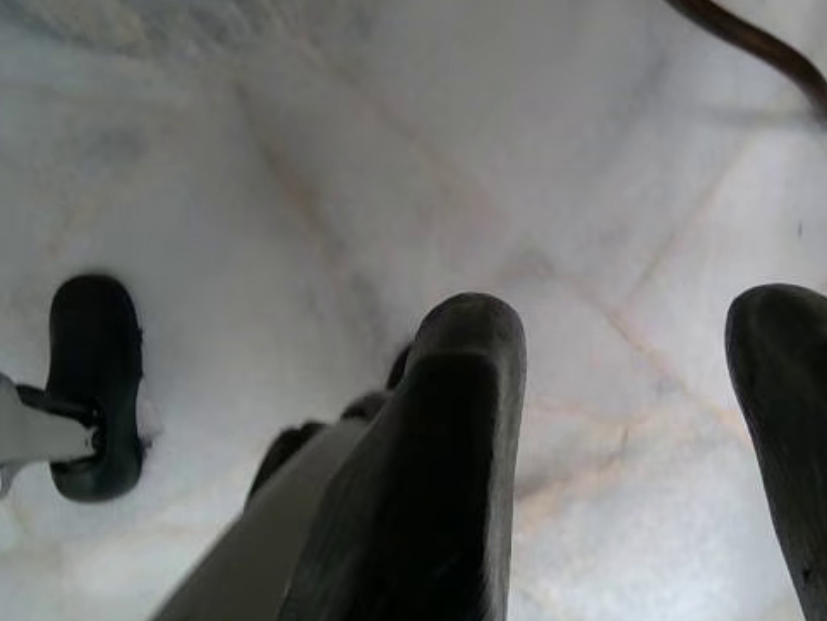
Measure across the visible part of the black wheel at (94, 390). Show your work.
Physical size ≈ 19.6 cm
Endpoints: (92, 275), (96, 501)
Size in pixels = √((96 − 92)² + (501 − 275)²) = 226 px
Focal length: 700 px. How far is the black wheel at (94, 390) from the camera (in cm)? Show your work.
Distance from the camera = focal length × physical size / size in pixels = 700 × 19.6 / 226 = 60.7 cm
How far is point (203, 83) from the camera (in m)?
0.623
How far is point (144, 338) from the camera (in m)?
0.620
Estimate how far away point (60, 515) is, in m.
0.615
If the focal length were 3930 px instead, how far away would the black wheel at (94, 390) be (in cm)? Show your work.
Distance from the camera = focal length × physical size / size in pixels = 3930 × 19.6 / 226 = 340.8 cm
